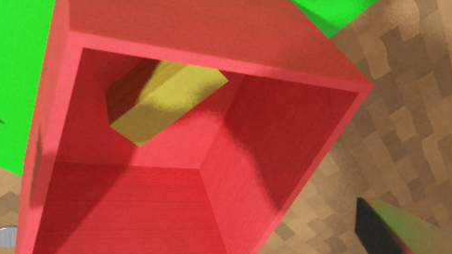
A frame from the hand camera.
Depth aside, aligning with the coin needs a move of 12.1 cm left and 9.5 cm down.
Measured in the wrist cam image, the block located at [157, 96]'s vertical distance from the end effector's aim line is 1.2 cm up.
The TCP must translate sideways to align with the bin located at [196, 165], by 0.2 cm right.
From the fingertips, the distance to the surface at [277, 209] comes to 9.2 cm.
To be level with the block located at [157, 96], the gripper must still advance 8.3 cm.
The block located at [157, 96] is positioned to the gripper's left.
